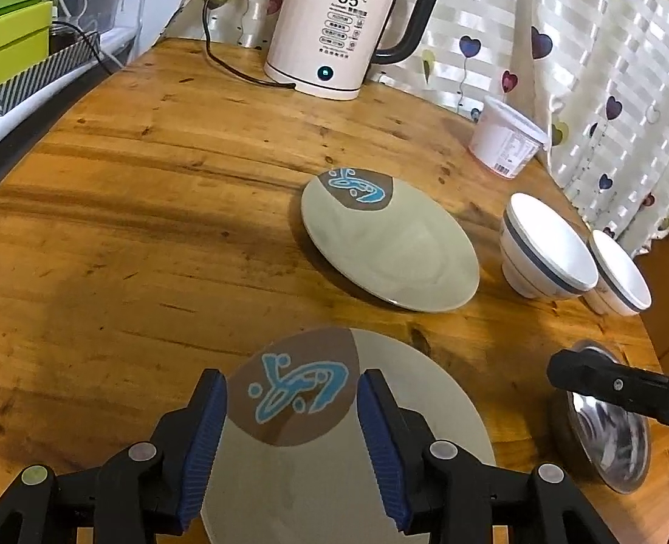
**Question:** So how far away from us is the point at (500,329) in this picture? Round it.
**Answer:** The camera is 0.28 m from the point at (500,329).

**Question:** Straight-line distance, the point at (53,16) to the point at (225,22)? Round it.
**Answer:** 0.31 m or so.

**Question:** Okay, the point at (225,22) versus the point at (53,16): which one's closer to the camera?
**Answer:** The point at (53,16) is nearer.

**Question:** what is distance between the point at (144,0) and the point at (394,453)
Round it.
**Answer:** roughly 0.78 m

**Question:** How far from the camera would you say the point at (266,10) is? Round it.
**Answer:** It's about 0.51 m away.

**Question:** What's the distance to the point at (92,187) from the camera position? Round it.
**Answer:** About 0.23 m.

